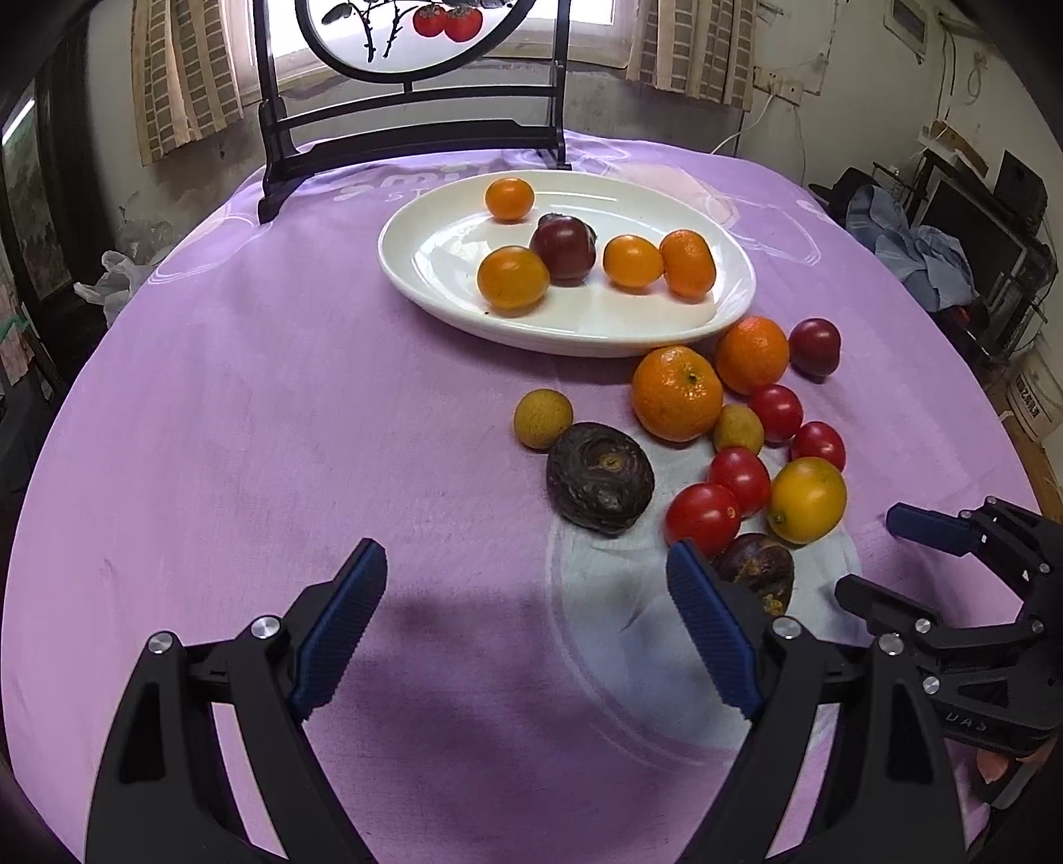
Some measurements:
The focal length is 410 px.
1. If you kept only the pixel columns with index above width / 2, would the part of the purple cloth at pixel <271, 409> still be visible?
no
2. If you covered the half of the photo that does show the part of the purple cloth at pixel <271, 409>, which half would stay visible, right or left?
right
